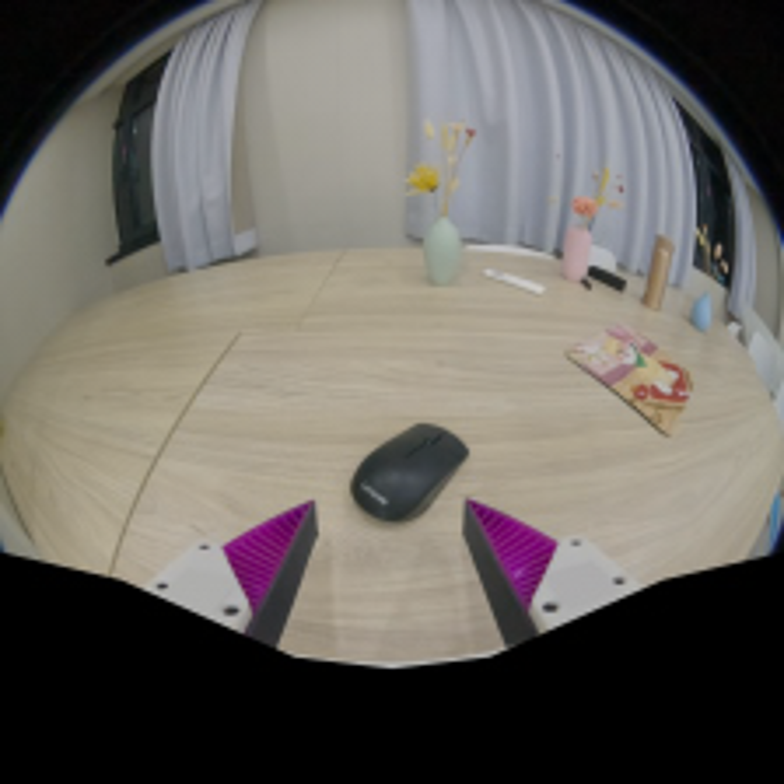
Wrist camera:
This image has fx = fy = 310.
Set the gripper width for the small dark mouse: how wide is it?
=> about 2.2 inches
Find the distance between the small dark mouse and the camera.
=> about 8.4 inches
